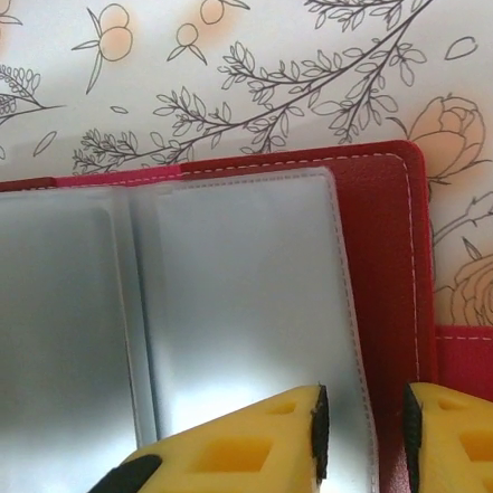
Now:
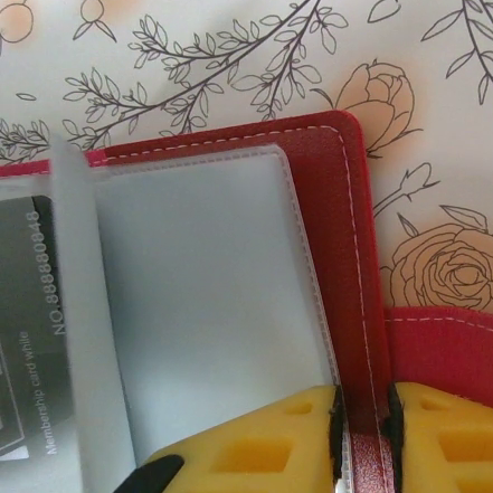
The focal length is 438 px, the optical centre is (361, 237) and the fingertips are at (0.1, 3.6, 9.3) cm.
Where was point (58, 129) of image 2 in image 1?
[146, 140]
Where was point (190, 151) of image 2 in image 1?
[259, 170]
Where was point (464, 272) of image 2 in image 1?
out of view
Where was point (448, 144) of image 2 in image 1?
out of view
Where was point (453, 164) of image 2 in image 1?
out of view
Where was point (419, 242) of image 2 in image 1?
[482, 265]
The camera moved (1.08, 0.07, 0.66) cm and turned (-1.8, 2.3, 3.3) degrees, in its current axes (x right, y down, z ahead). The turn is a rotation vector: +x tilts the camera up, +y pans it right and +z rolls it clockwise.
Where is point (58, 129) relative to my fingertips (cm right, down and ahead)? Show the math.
Match in image 1: (146, 140)
Lens distortion: small
Corrected for the turn = (146, 140) rotated by (1.8, -2.3, -3.3) degrees = (116, 137)
Shift in x = 116 - 58 = 58 px
Pixels from centre = 116 - 361 = -245 px
Depth = (focal length · move right - pixels from centre · move ahead) / shift = (438 · 1.08 - (-245) · 0.66) / 58 = (473.04 - (-161.7)) / 58 = 634.74 / 58 = 10.9 cm
Right of the camera = (x - centre x) · depth / focal length = (58 - 361) · 10.9 / 438 = -7.5 cm
Down from the camera = (y - centre y) · depth / focal length = (129 - 237) · 10.9 / 438 = -2.7 cm
Offset = (right, down, depth) - fingertips = (-7.5, -2.7, 10.9) - (0.1, 3.6, 9.3) = (-7.6, -6.3, 1.6) cm
Is that point where the fingertips would close? no
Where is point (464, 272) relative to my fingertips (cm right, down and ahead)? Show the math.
Match in image 1: out of view, so can't triangulate
Depth ≈ 8.9 cm
Right of the camera = (x - centre x) · depth / focal length = (464 - 361) · 8.9 / 438 = 2.1 cm
Down from the camera = (y - centre y) · depth / focal length = (272 - 237) · 8.9 / 438 = 0.7 cm
Offset = (right, down, depth) - fingertips = (2.1, 0.7, 8.9) - (0.1, 3.6, 9.3) = (2.0, -2.9, -0.4) cm
Is that point where the fingertips would close? no
